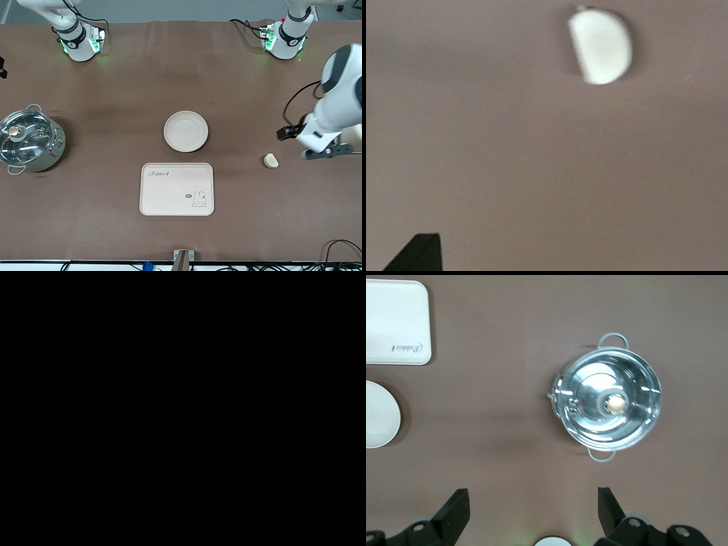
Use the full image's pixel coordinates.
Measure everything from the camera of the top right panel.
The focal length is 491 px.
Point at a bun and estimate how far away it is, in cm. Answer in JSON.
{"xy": [601, 45], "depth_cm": 40.3}
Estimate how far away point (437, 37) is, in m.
0.45
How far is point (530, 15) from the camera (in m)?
0.44
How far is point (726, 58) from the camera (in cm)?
43.7
